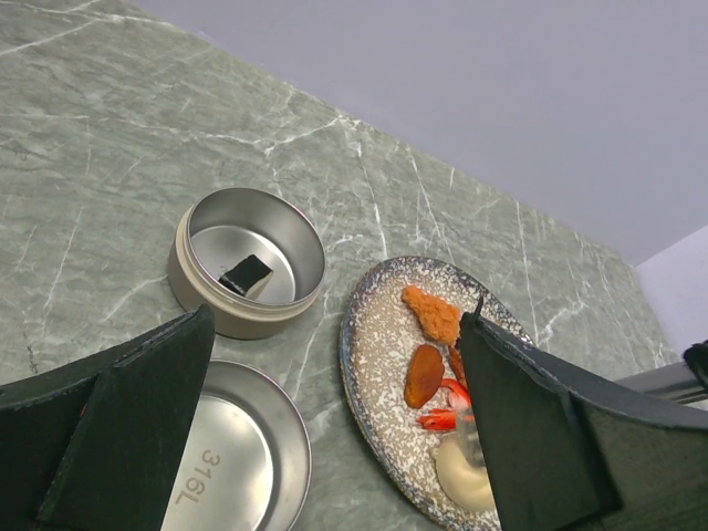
the orange crumbly chunk at 438,318 left/right of gripper: Right
distance, fingertips to the speckled plate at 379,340: 25.4cm
forward TCP travel left to the orange crumbly chunk at 438,318: 14.7cm
